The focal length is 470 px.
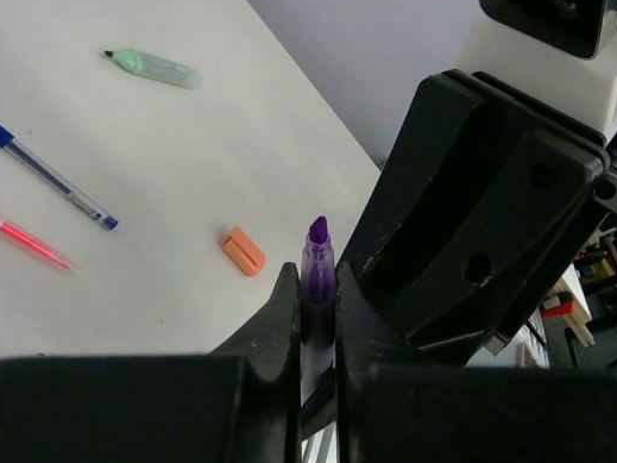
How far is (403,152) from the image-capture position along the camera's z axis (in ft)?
0.517

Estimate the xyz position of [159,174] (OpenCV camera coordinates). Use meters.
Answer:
(-0.125, -0.049, 0.396)

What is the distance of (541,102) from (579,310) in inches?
46.65

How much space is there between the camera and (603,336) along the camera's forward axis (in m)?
3.478

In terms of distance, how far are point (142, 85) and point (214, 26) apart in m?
0.189

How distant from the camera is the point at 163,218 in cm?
37.8

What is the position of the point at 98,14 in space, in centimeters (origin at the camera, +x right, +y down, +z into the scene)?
(-19.2, -19.8, 42.1)

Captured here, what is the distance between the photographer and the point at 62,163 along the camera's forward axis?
331mm

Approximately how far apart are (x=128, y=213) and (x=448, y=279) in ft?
0.913

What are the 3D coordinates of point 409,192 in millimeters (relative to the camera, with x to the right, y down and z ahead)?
(34, -13, 155)

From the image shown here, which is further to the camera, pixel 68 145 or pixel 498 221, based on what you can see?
pixel 68 145

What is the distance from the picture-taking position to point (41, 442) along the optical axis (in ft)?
0.107

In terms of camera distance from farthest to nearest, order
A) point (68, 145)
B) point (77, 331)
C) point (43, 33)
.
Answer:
1. point (43, 33)
2. point (68, 145)
3. point (77, 331)

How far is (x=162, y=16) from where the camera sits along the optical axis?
496 millimetres

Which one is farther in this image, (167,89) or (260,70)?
(260,70)

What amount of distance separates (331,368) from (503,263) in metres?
0.061

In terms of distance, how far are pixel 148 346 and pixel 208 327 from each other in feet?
0.181

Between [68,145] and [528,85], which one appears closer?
[528,85]

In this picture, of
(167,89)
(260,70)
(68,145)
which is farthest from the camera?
(260,70)

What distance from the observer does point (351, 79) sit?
76.1 centimetres

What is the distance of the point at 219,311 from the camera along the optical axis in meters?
0.382

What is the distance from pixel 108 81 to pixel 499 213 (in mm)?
366

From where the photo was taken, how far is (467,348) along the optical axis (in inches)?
6.83
